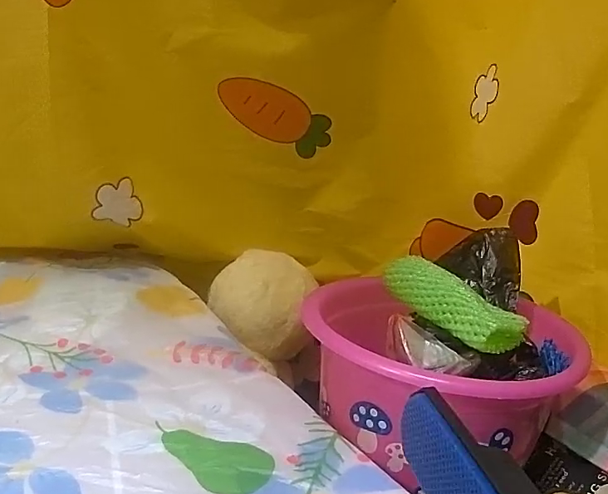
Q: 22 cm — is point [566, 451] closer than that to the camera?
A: no
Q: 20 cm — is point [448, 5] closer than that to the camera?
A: no
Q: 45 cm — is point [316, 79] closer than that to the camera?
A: no
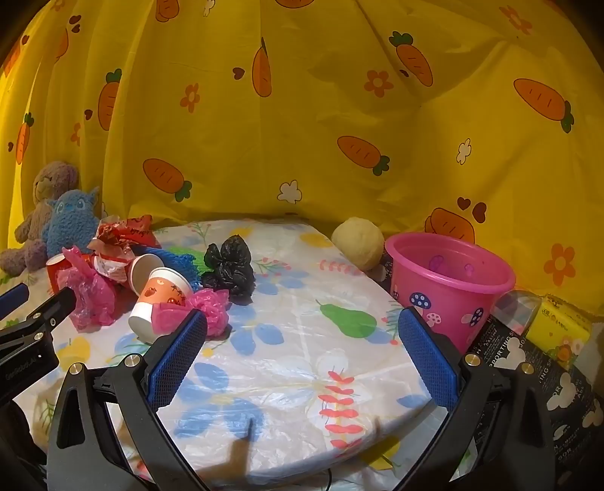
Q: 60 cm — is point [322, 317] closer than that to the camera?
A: yes
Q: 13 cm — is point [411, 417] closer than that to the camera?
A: no
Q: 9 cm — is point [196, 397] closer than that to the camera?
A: no
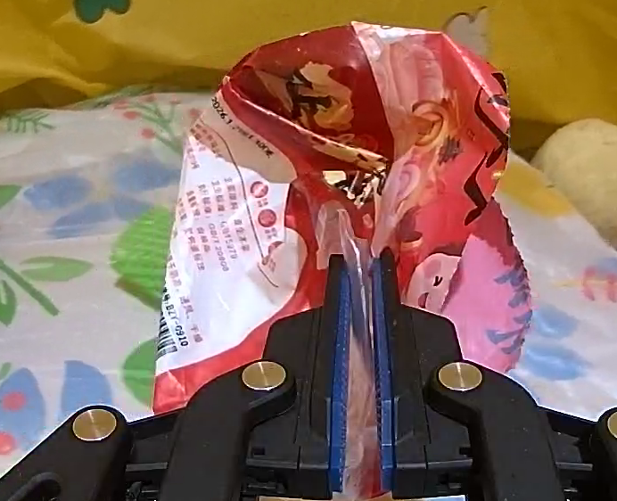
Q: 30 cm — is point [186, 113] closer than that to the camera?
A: no
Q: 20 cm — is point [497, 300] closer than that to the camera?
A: yes
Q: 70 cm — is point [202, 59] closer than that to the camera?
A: yes
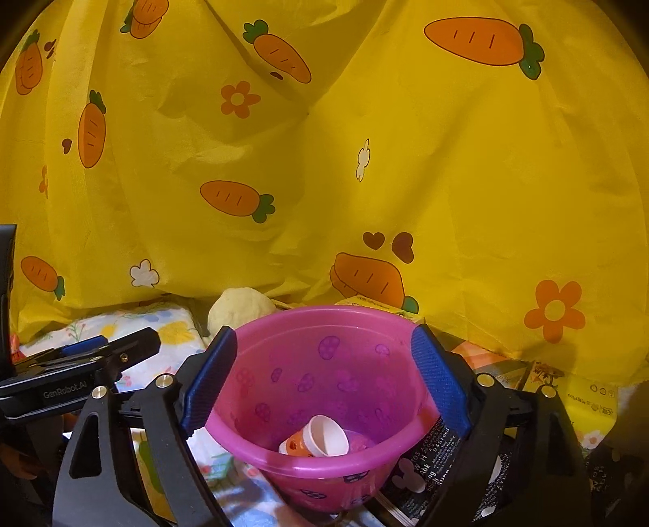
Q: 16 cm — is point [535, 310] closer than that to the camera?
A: no
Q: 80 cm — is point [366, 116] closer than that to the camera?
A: yes
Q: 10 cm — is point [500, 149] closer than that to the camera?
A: no
